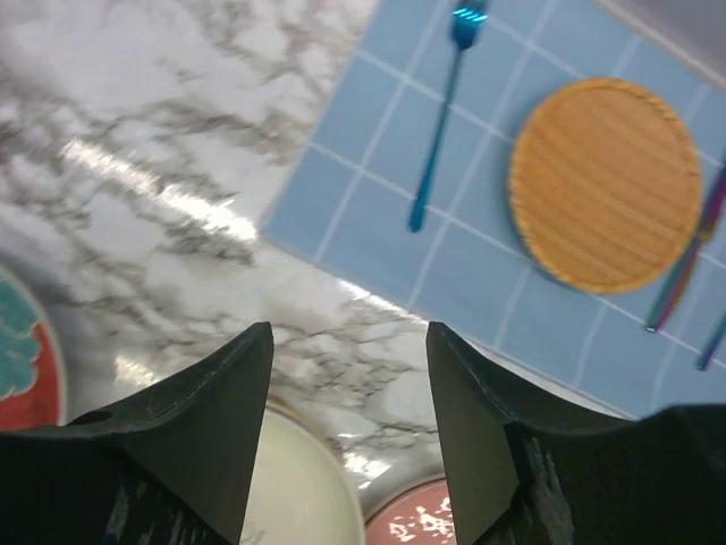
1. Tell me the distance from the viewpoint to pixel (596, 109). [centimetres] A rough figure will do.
Maybe 37 centimetres.
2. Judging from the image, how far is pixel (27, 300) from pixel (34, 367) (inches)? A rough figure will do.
About 2 inches, straight-line.
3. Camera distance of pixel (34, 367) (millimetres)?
290 millimetres or so.
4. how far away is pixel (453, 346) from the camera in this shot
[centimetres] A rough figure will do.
It's about 12 centimetres away.
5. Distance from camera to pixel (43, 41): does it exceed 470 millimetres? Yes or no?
no
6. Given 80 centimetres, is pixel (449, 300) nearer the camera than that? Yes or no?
yes
